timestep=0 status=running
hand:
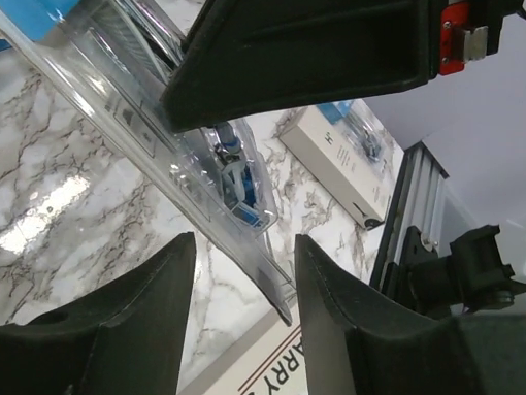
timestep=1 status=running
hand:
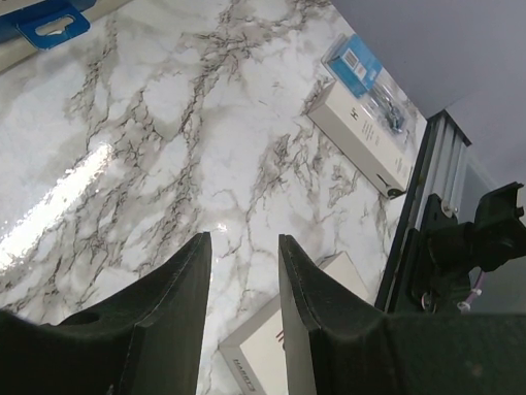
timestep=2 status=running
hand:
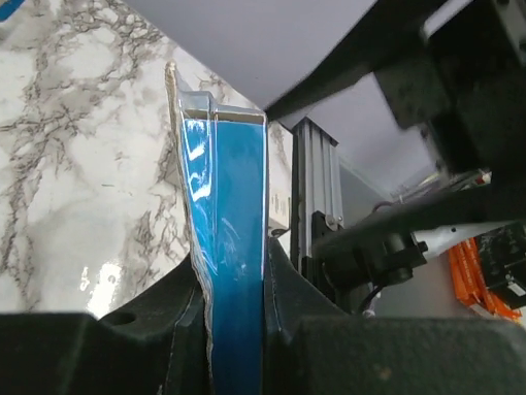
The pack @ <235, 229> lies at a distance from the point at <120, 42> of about 49 centimeters.
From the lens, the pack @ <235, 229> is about 10 centimeters away.
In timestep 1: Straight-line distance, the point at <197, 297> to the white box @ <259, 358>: 24 centimeters.
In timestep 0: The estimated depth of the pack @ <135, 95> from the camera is 12 centimeters.
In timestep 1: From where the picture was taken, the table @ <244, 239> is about 40 centimeters away.
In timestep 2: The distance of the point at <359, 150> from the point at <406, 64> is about 63 centimeters.
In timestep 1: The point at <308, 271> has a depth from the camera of 10 centimeters.
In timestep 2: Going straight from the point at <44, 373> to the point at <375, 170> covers 86 centimeters.
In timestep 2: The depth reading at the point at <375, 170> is 85 centimeters.
